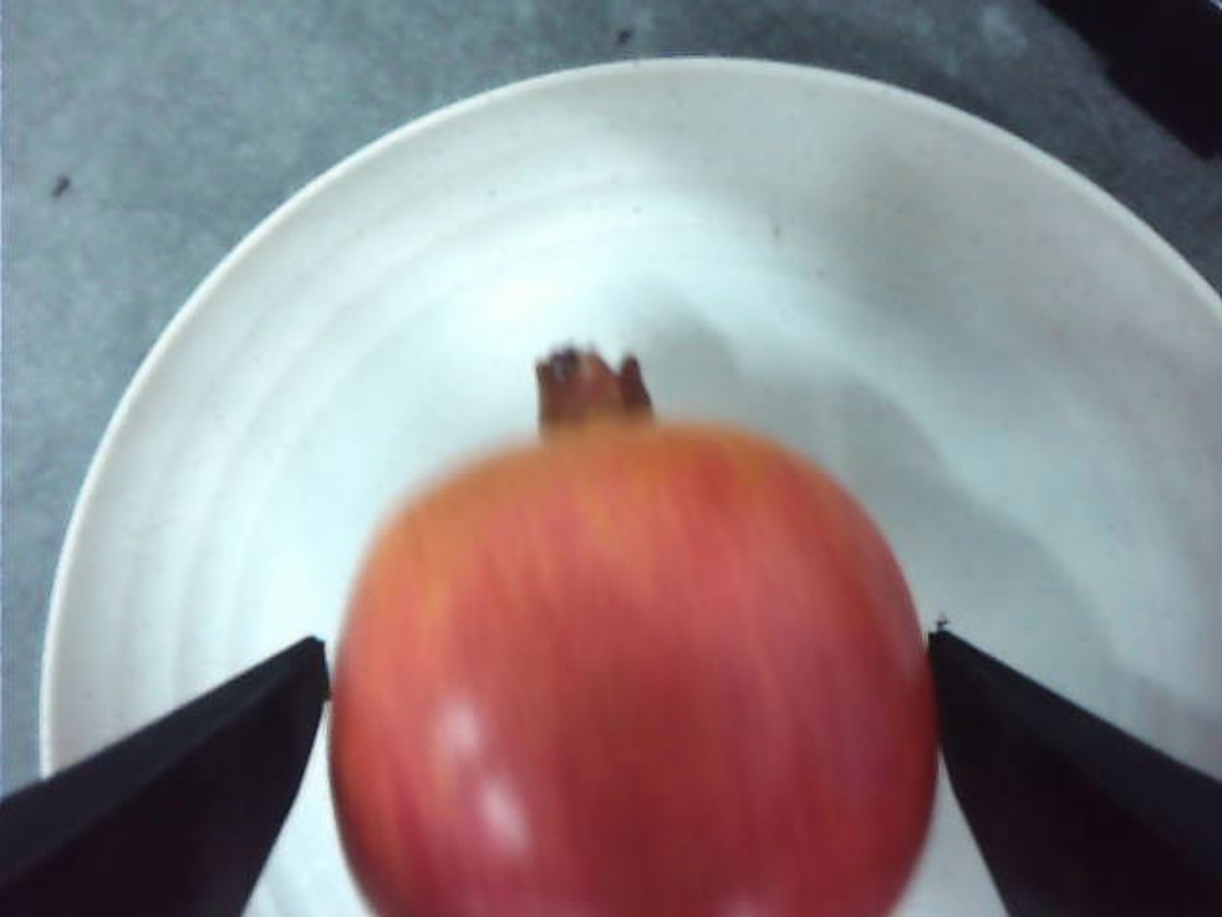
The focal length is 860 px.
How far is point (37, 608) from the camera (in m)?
0.174
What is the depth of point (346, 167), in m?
0.142
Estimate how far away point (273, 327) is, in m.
0.151
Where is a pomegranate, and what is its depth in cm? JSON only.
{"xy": [634, 692], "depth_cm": 8.0}
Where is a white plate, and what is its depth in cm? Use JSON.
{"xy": [837, 266], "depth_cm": 15.2}
